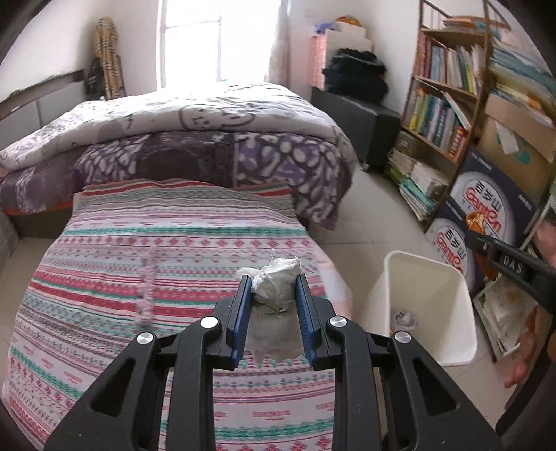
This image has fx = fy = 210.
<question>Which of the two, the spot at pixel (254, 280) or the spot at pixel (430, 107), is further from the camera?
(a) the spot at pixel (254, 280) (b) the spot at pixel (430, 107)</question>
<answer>b</answer>
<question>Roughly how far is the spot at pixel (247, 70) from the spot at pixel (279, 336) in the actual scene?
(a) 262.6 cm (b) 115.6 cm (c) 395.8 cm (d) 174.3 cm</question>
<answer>a</answer>
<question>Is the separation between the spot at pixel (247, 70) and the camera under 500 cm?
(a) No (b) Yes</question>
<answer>b</answer>
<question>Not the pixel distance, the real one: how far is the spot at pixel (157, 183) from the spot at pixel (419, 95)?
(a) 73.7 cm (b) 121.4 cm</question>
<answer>b</answer>
